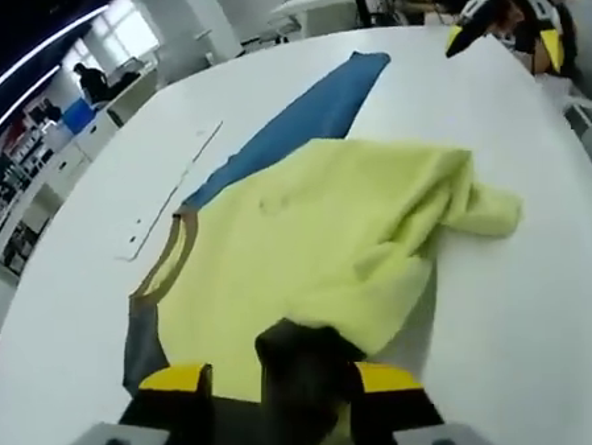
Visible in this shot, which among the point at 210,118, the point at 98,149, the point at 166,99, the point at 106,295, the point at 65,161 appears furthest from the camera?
the point at 98,149

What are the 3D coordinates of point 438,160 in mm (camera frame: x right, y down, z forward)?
(104, -47, 181)

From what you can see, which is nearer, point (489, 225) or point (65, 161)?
point (489, 225)

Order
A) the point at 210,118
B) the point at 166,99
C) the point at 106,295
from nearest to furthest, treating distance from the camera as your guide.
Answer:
the point at 106,295
the point at 210,118
the point at 166,99

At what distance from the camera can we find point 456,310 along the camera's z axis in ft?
0.546

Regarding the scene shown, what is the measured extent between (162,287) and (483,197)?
318mm

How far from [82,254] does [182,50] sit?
2.702 metres

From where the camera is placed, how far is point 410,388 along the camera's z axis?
0.081m

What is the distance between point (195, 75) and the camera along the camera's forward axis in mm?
855

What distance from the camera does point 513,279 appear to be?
0.530ft

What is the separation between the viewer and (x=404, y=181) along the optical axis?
208mm

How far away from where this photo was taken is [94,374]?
227 mm

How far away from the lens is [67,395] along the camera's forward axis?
21.6 centimetres

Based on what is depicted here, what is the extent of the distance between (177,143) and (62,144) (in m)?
2.499

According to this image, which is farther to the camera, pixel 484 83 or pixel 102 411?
pixel 484 83

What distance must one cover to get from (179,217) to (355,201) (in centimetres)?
21.7

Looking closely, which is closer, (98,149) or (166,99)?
(166,99)

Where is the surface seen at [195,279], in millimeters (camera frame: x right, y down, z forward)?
(-98, 54, 255)

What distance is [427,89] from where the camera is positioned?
0.343 metres

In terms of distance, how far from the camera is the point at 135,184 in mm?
467

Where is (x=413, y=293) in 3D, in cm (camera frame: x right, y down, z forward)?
(7.1, 4.1, 15.2)

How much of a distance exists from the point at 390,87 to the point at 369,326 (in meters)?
0.369

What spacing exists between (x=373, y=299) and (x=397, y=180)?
0.372 ft
